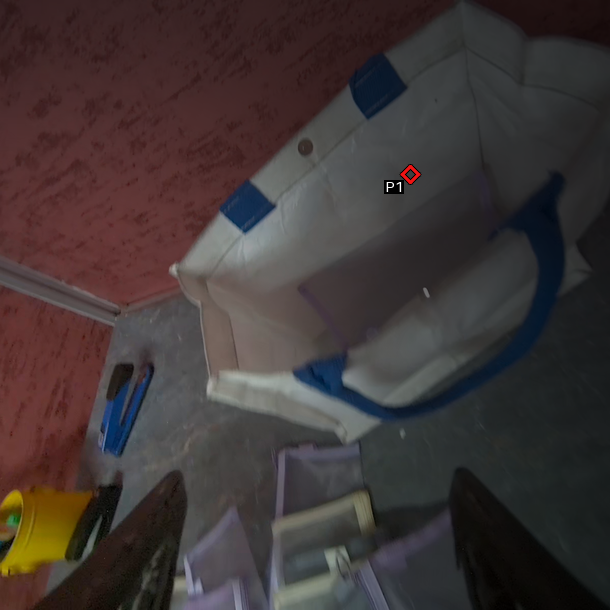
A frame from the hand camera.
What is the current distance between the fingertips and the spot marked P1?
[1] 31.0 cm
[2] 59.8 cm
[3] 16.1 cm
1
